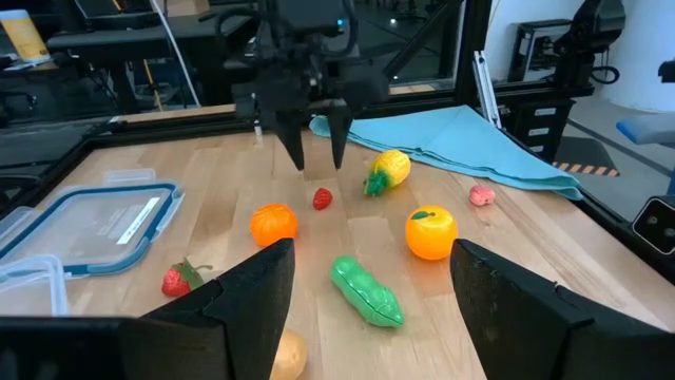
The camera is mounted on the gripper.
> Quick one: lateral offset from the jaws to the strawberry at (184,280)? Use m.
left 0.159 m
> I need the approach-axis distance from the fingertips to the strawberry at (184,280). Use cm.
17.7 cm
